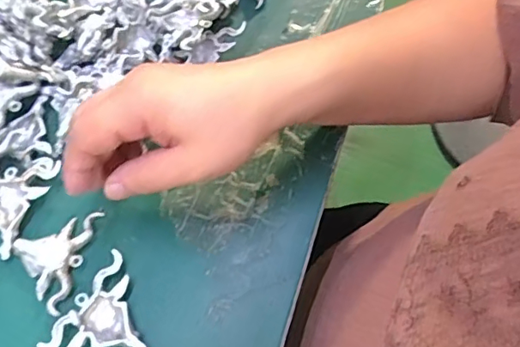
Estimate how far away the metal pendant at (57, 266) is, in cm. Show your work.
Edge pixels: (98, 211), (52, 316)
Actual size ≈ 6.9 cm
Apparent size = √((98 - 52)² + (316 - 211)²) = 115 px
Focal length ≈ 520 px
Depth = focal length × actual size / apparent size = 520 × 6.9 / 115 = 31.2 cm
